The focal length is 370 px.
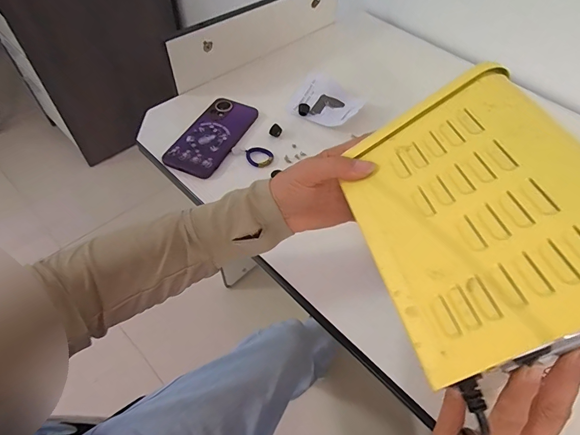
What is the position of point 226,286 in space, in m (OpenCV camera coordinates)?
(-0.205, 0.223, 1.207)

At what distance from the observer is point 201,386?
57.5cm

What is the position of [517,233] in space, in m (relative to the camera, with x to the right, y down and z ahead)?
(0.141, 0.010, 0.221)

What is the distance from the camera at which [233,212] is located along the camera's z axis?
349 mm

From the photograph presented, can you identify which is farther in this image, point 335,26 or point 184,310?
point 184,310

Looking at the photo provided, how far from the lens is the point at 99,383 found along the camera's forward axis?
106.4cm

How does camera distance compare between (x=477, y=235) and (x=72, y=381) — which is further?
(x=72, y=381)

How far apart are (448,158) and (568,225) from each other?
0.09m

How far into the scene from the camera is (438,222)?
25.3 cm

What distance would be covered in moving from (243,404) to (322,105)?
49.3cm

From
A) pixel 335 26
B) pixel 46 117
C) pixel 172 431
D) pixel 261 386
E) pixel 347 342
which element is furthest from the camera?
pixel 46 117

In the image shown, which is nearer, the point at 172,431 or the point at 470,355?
the point at 470,355

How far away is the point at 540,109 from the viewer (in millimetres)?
247

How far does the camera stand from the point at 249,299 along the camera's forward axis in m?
1.23

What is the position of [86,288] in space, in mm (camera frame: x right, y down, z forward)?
(-172, 60, 321)

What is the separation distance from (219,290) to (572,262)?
109.8 cm

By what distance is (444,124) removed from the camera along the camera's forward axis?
0.29 m

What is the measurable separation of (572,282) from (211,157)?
446 millimetres

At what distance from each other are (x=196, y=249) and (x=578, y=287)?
11.32 inches

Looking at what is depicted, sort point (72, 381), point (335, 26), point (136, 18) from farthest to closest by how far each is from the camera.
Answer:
point (136, 18), point (72, 381), point (335, 26)

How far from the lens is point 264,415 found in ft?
1.91

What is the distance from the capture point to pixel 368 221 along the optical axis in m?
0.29

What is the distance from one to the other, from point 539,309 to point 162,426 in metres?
0.51
